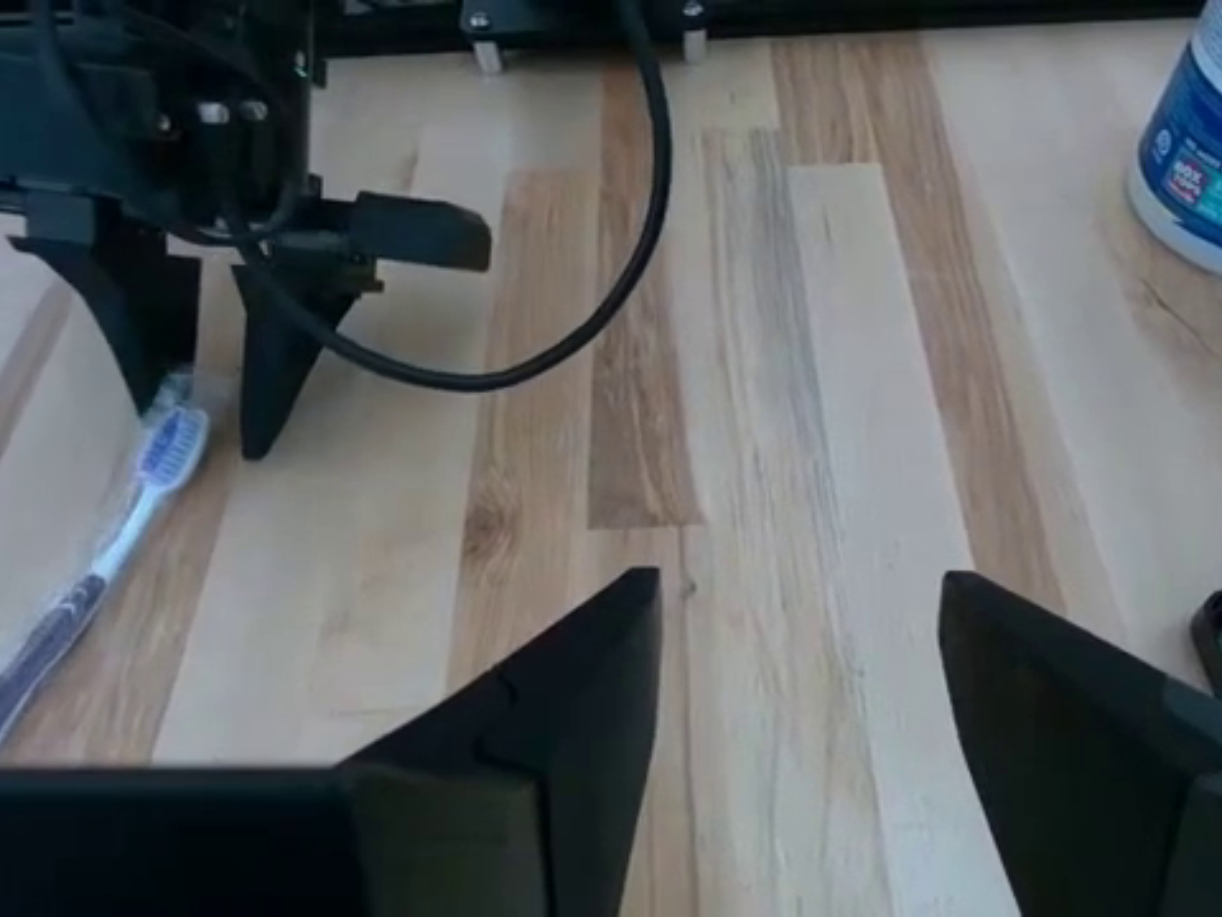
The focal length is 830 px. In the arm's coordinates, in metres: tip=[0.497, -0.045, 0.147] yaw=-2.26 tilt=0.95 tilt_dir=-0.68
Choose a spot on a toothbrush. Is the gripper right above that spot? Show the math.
Toothbrush: at (171, 457)
Where the gripper would land: (769, 823)
Error right in the picture ≈ -0.210 m
Error up in the picture ≈ 0.117 m
Picture right, in the arm's axes = (cos(yaw), sin(yaw)) = (cos(-2.26), sin(-2.26)) = (-0.636, -0.772)
Picture up, in the arm's axes = (-sin(yaw), cos(yaw)) = (0.772, -0.636)
Move = error right × picture right + error up × picture up = -0.210 × (-0.636, -0.772) + 0.117 × (0.772, -0.636) = (0.224, 0.088) m
Target = tip + move = (0.497, -0.045) + (0.224, 0.088) = (0.721, 0.043) m
Length of the move = √(0.224² + 0.088²) = 0.241 m
Lined up (within 0.02 m)? 0.241 ≥ 0.02, so no
